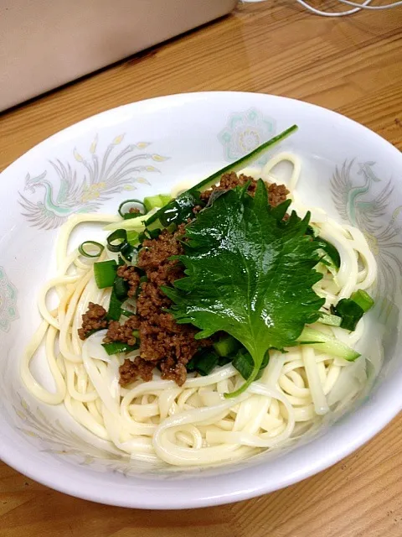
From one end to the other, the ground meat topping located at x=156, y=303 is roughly 10.9 cm.
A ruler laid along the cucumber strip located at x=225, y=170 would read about 9.5 cm.
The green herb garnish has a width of 6.9 cm.
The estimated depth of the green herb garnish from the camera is 31.6 cm.
